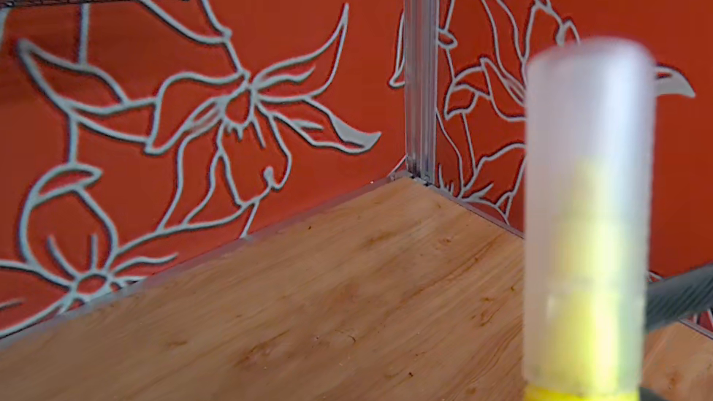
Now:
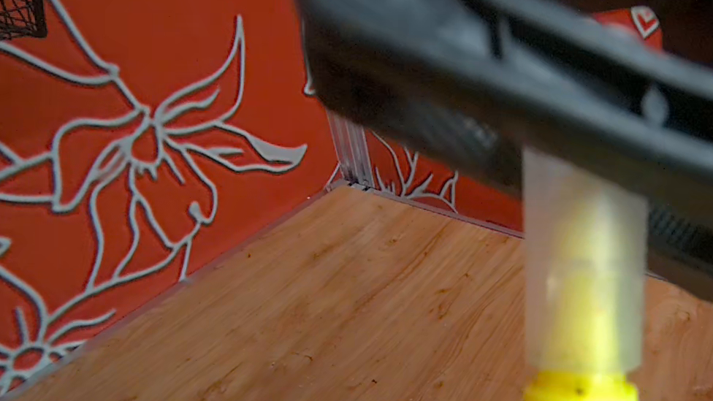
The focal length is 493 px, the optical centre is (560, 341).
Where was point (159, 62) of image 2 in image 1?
[268, 33]
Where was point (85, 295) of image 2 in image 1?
[154, 235]
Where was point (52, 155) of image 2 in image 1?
[156, 100]
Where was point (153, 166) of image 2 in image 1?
[241, 127]
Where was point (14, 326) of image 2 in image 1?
[86, 251]
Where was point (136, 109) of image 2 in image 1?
[238, 72]
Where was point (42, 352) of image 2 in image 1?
[104, 280]
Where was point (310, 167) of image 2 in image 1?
[379, 154]
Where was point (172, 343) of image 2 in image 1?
[226, 297]
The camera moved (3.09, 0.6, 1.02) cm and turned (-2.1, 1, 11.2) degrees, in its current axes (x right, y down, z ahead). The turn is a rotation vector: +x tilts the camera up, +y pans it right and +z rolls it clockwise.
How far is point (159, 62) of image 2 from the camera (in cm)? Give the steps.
In image 1: (268, 33)
Lens distortion: small, but non-square pixels can throw off triangulation
Depth ≈ 51.4 cm
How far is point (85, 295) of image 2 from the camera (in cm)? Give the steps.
In image 1: (154, 235)
Lens distortion: small, but non-square pixels can throw off triangulation
Depth ≈ 50.7 cm
